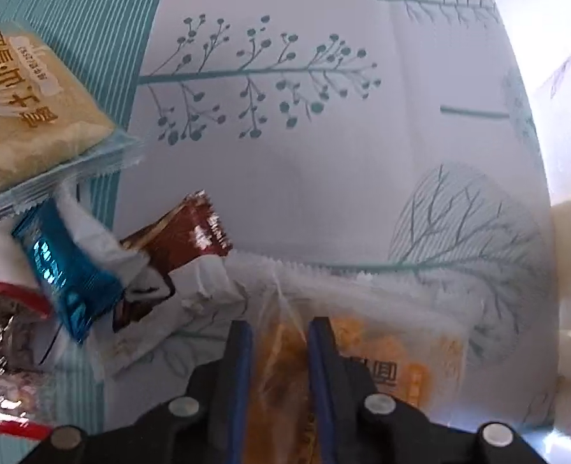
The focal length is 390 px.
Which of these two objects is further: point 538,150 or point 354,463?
point 538,150

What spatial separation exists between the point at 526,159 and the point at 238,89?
0.160 metres

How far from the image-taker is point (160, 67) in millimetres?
189

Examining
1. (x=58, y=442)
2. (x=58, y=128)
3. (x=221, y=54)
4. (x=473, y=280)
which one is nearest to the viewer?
(x=58, y=442)

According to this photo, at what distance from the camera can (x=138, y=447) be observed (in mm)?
64

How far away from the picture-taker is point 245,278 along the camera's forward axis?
0.526 ft

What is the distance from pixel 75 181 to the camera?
6.51 inches

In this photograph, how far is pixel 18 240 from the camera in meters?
0.164

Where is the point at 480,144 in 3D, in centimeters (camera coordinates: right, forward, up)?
(10.3, 18.3, 4.6)

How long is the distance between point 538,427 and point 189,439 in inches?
7.19

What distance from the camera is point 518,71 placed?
194 millimetres

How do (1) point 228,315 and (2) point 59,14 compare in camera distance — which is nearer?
(1) point 228,315

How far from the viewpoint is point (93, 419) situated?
15.3cm

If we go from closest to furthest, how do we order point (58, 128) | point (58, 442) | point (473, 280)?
point (58, 442), point (58, 128), point (473, 280)

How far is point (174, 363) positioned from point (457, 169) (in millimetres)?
163

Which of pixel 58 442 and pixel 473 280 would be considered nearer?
pixel 58 442

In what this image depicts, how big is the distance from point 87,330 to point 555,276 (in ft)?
0.739

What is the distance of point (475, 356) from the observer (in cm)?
16.2

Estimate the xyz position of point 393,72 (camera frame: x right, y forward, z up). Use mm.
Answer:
(58, 190, 85)

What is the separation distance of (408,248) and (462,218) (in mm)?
33

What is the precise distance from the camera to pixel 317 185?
0.177m

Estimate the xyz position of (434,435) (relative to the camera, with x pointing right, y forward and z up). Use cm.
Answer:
(3.2, 7.1, -4.3)

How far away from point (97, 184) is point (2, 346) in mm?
93
